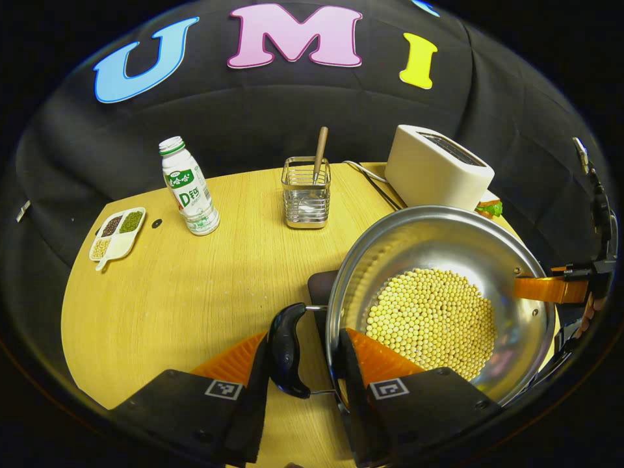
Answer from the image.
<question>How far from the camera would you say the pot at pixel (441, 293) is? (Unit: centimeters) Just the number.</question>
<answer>20.1</answer>
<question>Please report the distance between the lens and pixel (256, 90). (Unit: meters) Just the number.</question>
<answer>0.397</answer>
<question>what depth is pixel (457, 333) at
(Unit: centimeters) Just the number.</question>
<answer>16.3</answer>
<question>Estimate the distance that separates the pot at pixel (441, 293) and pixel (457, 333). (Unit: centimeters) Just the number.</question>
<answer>6.1</answer>
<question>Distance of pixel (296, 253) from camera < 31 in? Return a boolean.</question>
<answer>True</answer>
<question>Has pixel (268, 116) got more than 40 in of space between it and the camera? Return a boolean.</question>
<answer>False</answer>
